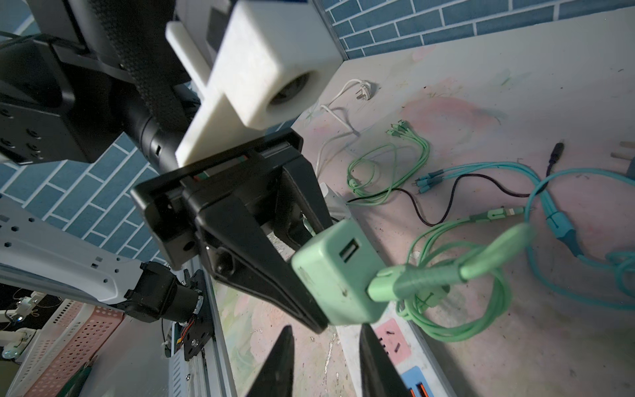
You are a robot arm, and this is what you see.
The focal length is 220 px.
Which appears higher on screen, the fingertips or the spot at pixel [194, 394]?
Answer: the fingertips
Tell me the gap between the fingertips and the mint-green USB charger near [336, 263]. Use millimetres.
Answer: approx. 30 millimeters
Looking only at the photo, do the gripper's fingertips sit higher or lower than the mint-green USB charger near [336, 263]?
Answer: lower
